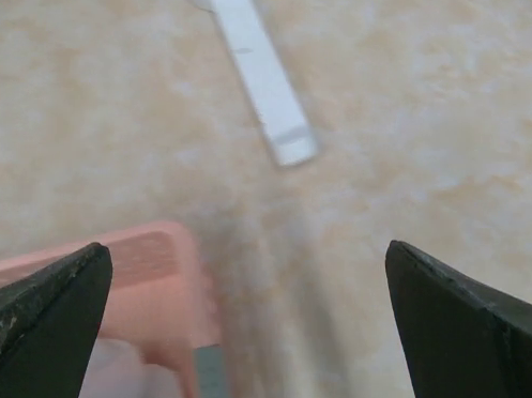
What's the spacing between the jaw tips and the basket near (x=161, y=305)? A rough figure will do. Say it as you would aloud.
Seven inches
